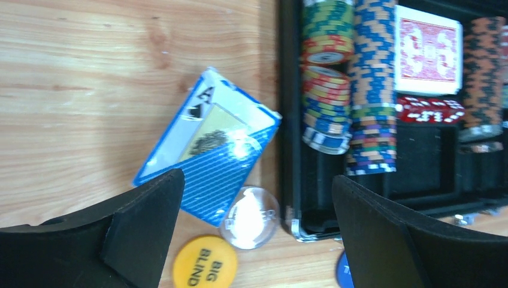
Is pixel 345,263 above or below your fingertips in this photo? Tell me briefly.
Pixel 345,263 appears below the fingertips in the photo.

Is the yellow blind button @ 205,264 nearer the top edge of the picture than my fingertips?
No.

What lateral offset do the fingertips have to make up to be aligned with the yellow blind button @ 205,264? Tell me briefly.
38mm left or so.

